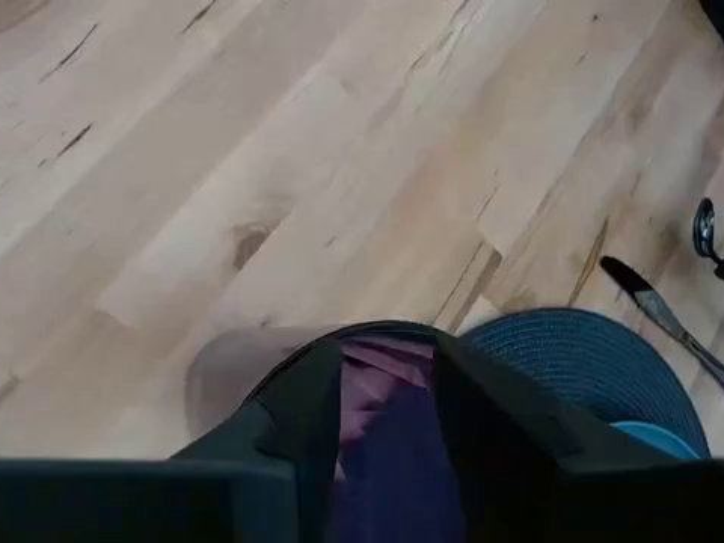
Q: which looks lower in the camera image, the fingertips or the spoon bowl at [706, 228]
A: the fingertips
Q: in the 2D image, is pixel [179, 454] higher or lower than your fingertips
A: lower
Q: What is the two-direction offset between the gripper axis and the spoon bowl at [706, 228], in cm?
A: right by 30.8 / down by 5.0
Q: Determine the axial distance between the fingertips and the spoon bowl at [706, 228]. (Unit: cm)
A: 31.9
